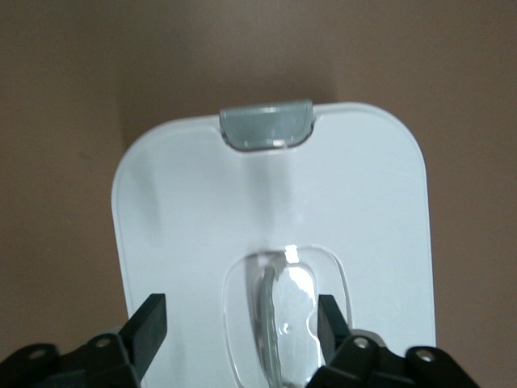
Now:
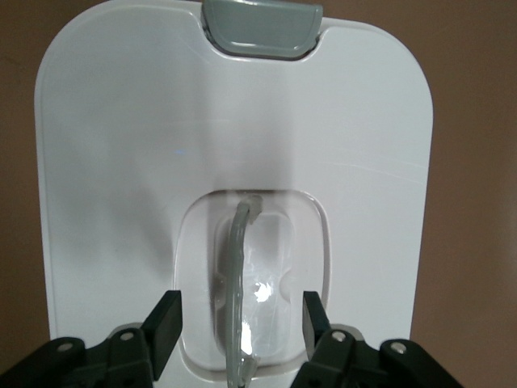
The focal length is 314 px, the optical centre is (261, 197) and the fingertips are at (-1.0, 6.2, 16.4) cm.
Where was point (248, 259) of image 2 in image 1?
[280, 305]
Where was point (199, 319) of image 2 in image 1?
[248, 356]
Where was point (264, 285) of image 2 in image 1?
[296, 325]
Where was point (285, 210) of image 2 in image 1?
[307, 263]
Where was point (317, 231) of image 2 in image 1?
[336, 277]
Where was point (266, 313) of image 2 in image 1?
[301, 347]
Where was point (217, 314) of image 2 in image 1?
[261, 350]
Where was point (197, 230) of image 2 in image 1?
[238, 287]
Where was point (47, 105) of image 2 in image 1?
[121, 209]
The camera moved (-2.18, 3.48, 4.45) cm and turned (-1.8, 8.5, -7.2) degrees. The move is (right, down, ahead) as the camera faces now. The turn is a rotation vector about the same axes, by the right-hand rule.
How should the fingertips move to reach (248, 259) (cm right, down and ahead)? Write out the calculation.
Match in image 1: (280, 305)
Lens distortion: small
Corrected for the turn = (280, 305) rotated by (1.8, -8.5, 7.2) degrees = (220, 293)
Parallax in y = 293 − 259 = 34 px
Pixels from centre = 293 − 197 = 96 px
Depth = (focal length × move down − pixels from centre × move ahead) / parallax = (314 × 3.48 − 96 × 4.45) / 34 = (1092.72 − 427.2) / 34 = 665.52 / 34 = 19.6 cm
Right of the camera = (x − centre x) × depth / focal length = (248 − 261) × 19.6 / 314 = -0.8 cm
Down from the camera = (y − centre y) × depth / focal length = (259 − 197) × 19.6 / 314 = 3.9 cm
Offset = (right, down, depth) − fingertips = (-0.8, 3.9, 19.6) − (-1.0, 6.2, 16.4) = (0.2, -2.3, 3.2) cm
Would closing now pinch that exact spot? no
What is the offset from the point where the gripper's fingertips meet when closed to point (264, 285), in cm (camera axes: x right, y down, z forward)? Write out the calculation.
Match in image 1: (296, 325)
Lens distortion: small
Corrected for the turn = (296, 325) rotated by (1.8, -8.5, 7.2) degrees = (234, 314)
Parallax in x = 234 − 264 = -30 px
Pixels from centre = 234 − 261 = -27 px
Depth = (focal length × move right − pixels from centre × move ahead) / parallax = (314 × (-2.18) − (-27) × 4.45) / (-30) = (-684.52 − (-120.15)) / (-30) = -564.37 / (-30) = 18.8 cm
Right of the camera = (x − centre x) × depth / focal length = (264 − 261) × 18.8 / 314 = 0.2 cm
Down from the camera = (y − centre y) × depth / focal length = (285 − 197) × 18.8 / 314 = 5.3 cm
Offset = (right, down, depth) − fingertips = (0.2, 5.3, 18.8) − (-1.0, 6.2, 16.4) = (1.2, -0.9, 2.4) cm
Would closing now pinch that exact spot? no
